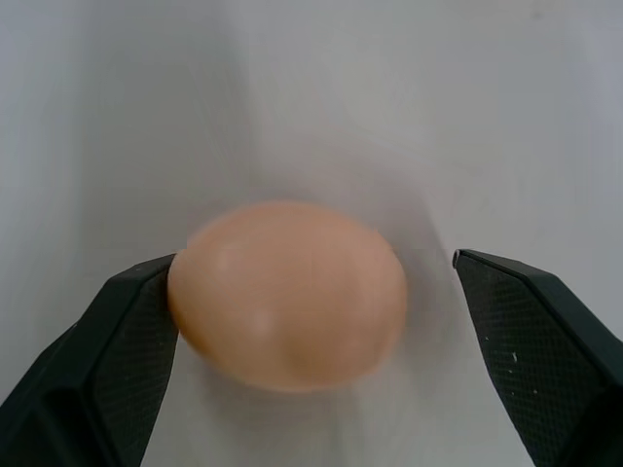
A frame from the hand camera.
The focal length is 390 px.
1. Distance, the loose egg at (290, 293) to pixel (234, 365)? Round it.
2 cm
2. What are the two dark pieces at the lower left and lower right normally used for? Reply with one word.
Gripping
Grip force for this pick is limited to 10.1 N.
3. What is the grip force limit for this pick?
10.1 N
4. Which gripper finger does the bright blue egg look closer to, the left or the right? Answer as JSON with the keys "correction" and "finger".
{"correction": "The egg is brownish orange, not bright blue.", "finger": "left"}
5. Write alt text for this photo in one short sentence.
A brownish-orange egg lies on a pale surface near two black gripper fingers.
